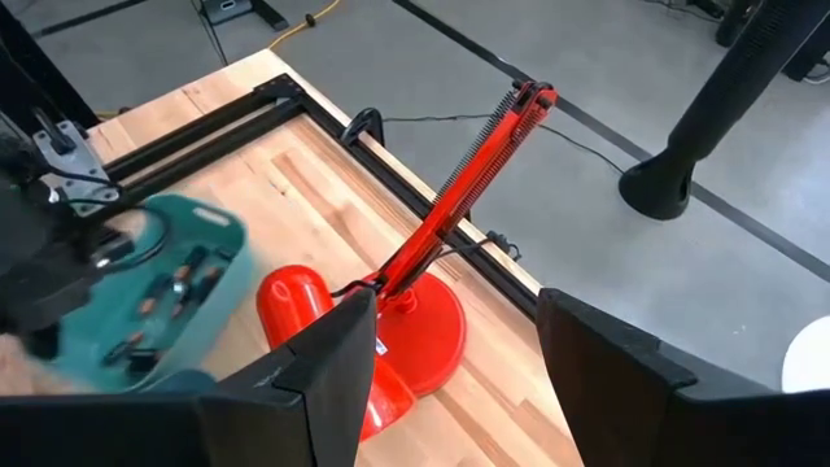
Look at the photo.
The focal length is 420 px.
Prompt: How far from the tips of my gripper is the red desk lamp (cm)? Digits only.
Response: 35.9

